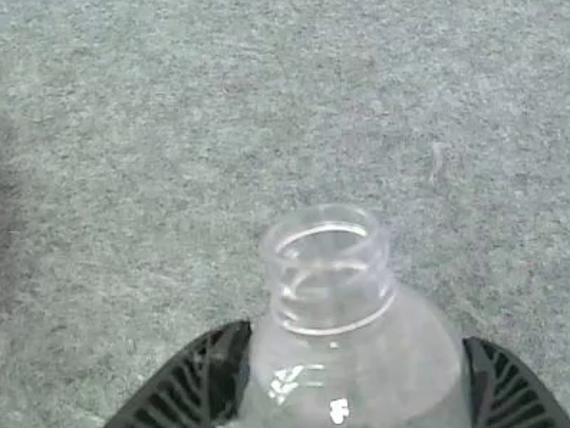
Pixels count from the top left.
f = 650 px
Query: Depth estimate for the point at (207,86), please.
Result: 41 centimeters
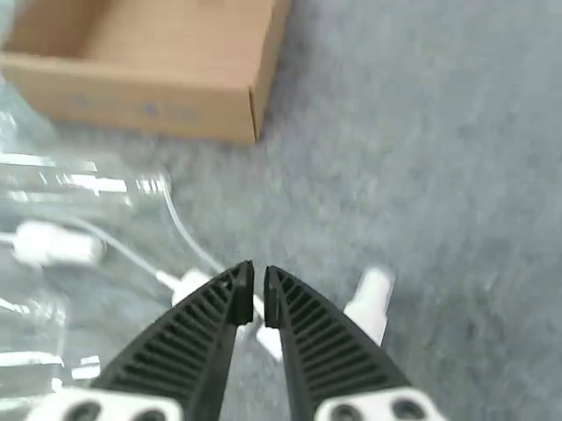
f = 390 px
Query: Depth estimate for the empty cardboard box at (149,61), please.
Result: 30 centimeters
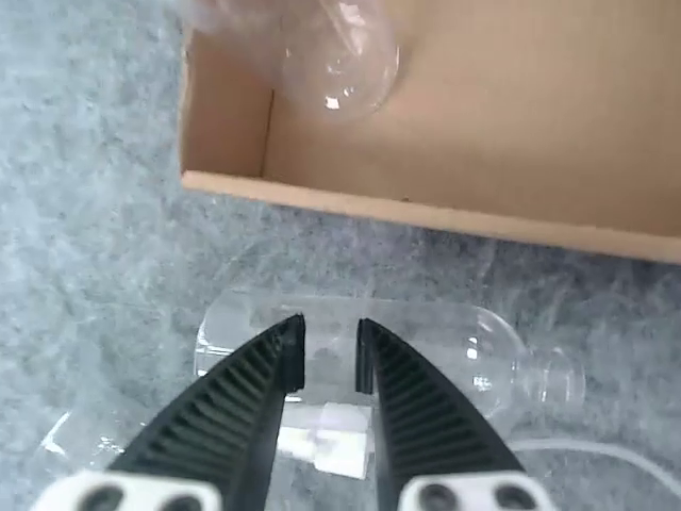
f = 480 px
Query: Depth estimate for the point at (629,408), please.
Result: 16 centimeters
